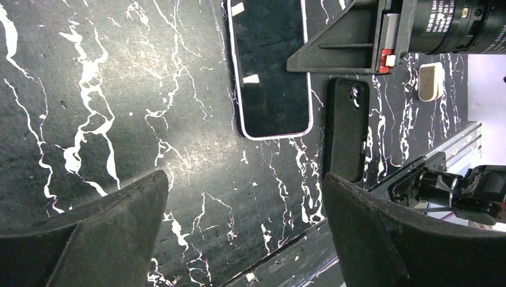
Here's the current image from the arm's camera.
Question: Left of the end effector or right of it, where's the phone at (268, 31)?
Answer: Right.

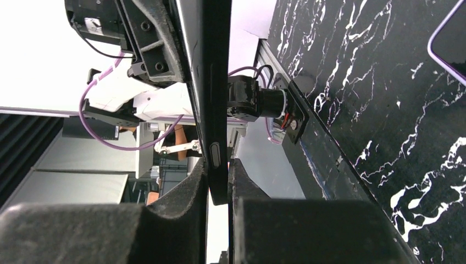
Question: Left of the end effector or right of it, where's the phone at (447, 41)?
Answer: Right.

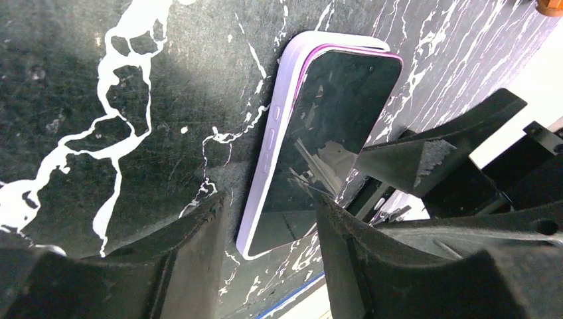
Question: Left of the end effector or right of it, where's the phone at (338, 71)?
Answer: Right.

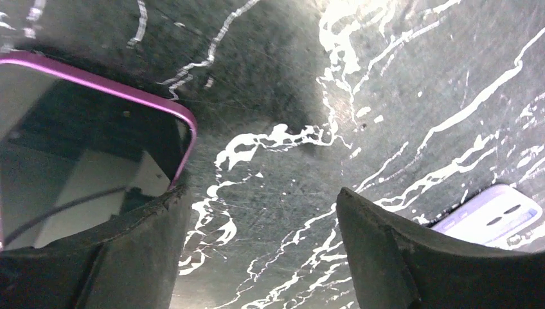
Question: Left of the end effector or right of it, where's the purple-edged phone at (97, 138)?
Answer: Left.

